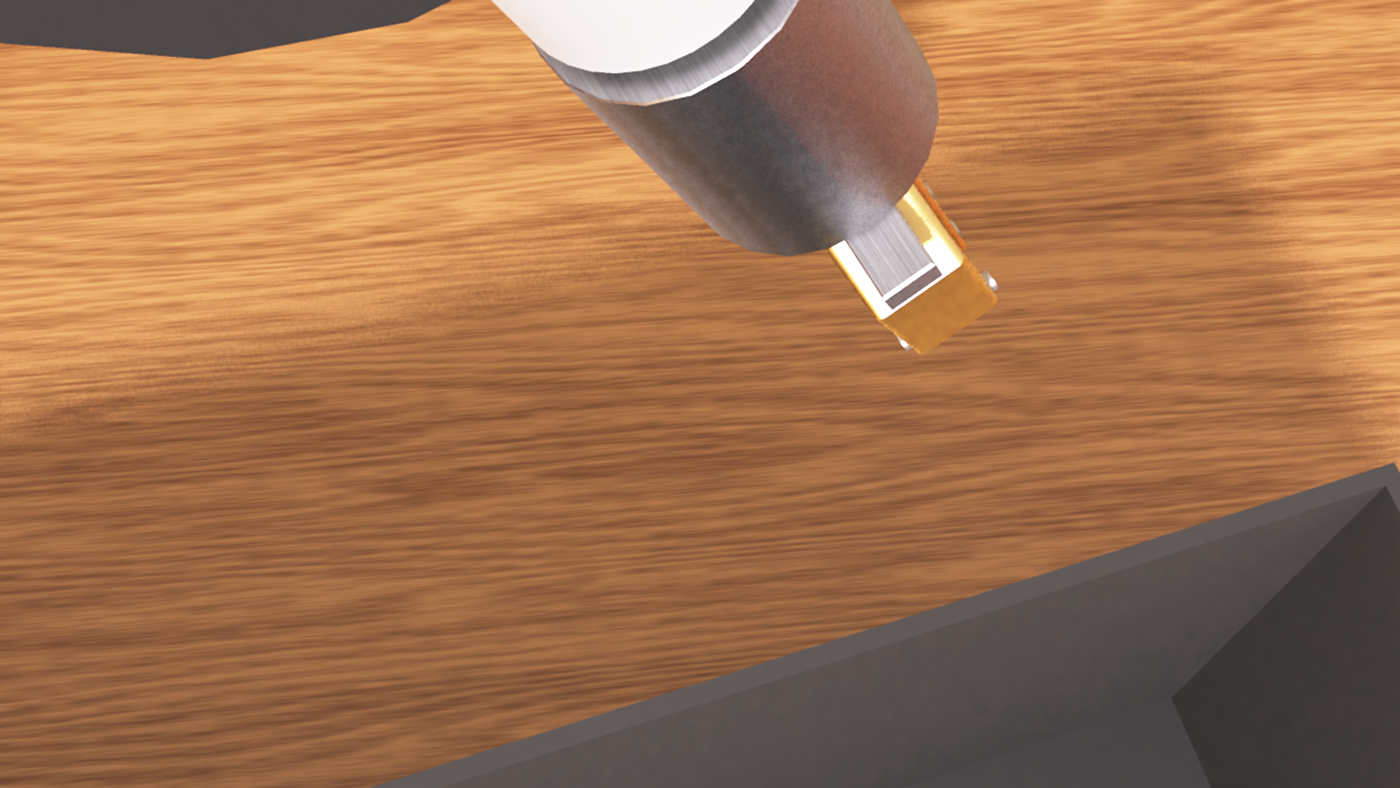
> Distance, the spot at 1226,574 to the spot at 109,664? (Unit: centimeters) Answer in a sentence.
The direct distance between the spot at 1226,574 and the spot at 109,664 works out to 31.1 centimeters.
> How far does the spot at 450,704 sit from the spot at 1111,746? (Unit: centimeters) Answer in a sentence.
Taking depth into account, the spot at 1111,746 and the spot at 450,704 are 18.8 centimeters apart.
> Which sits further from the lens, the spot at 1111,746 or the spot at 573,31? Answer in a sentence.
Seen from the camera, of the spot at 573,31 and the spot at 1111,746 the further one is the spot at 1111,746.
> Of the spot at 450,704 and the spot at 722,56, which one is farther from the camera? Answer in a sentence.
Comparing the spot at 450,704 and the spot at 722,56, the more distant object is the spot at 450,704.
